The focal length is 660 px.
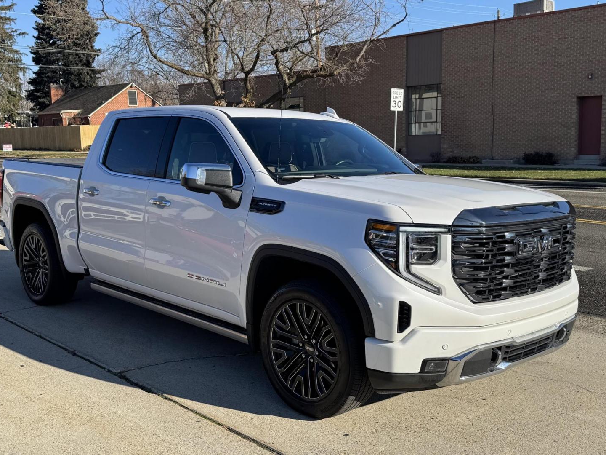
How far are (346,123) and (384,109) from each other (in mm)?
30580

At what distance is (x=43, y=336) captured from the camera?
5587 millimetres

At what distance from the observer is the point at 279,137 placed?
4.88 meters

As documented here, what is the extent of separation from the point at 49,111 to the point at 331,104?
136 ft

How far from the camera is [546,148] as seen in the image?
28959mm

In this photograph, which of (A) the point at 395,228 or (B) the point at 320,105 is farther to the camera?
(B) the point at 320,105

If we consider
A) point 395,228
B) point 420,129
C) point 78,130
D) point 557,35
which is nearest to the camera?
point 395,228

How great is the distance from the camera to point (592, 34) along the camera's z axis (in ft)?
88.5

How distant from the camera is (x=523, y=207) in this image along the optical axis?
3.98 meters

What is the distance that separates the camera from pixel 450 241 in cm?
359

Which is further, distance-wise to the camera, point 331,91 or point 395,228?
point 331,91

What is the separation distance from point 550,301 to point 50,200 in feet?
14.9

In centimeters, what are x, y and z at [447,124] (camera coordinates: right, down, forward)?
(719, -516, 3303)

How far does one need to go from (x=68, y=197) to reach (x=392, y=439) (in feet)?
12.4

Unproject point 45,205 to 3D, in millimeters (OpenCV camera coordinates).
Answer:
(-2473, -212, 6302)

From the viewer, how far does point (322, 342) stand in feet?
12.8

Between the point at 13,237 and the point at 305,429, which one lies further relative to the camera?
the point at 13,237

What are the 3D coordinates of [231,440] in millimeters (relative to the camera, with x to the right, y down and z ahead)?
(-403, 1205, 3726)

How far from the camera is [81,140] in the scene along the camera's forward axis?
55122 millimetres

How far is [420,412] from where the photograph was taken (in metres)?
4.14

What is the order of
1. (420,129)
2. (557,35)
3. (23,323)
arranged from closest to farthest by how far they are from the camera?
(23,323) < (557,35) < (420,129)

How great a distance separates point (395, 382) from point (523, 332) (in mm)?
863

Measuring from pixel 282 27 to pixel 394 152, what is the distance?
28032 millimetres
